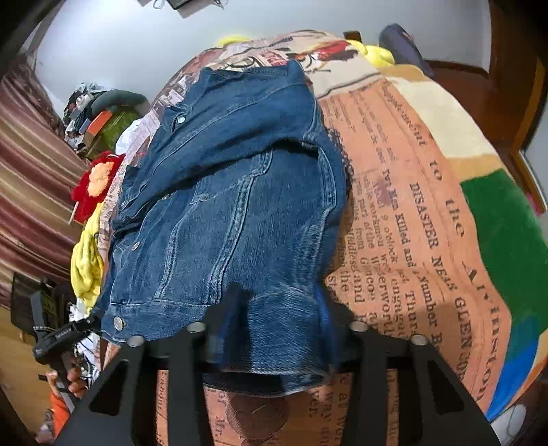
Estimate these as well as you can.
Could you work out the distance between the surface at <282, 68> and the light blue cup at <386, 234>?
no light blue cup in this image
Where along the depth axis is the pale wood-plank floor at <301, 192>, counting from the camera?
not in the image
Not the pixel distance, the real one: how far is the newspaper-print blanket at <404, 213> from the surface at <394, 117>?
5.4 inches
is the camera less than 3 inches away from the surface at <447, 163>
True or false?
false
